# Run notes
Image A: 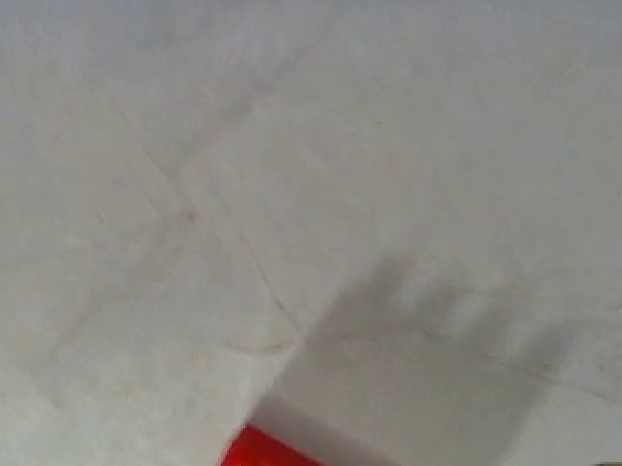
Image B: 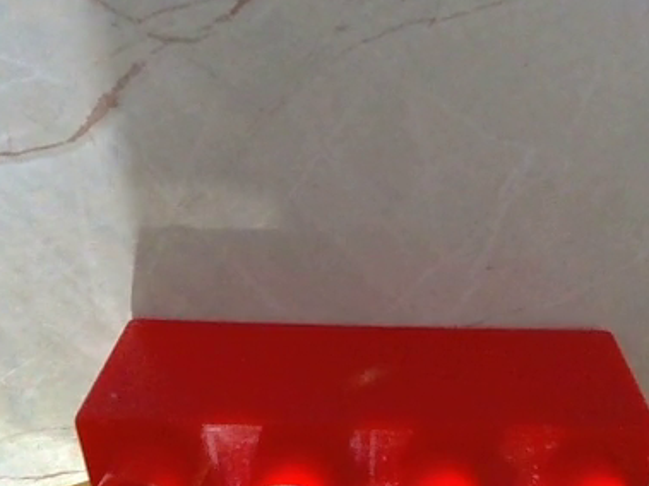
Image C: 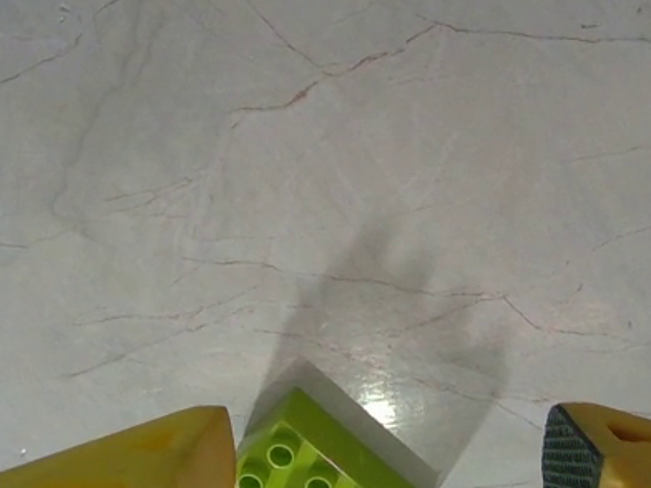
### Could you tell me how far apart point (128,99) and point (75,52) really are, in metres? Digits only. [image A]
0.028

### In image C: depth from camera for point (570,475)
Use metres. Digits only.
0.082

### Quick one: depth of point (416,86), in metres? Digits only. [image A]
0.233

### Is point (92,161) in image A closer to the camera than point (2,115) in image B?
No

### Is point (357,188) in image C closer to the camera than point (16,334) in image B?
No

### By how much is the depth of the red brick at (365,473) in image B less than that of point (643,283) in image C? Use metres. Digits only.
0.121

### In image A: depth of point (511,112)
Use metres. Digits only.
0.229

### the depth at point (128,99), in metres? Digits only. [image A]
0.250

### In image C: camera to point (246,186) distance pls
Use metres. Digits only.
0.210

